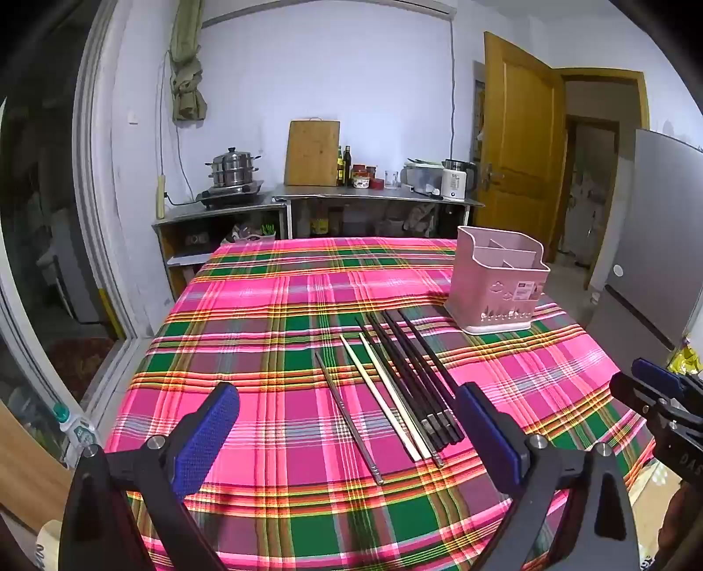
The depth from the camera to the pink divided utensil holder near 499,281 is 336 mm.
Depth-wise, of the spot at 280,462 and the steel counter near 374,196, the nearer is the spot at 280,462.
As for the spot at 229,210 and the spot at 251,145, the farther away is the spot at 251,145.
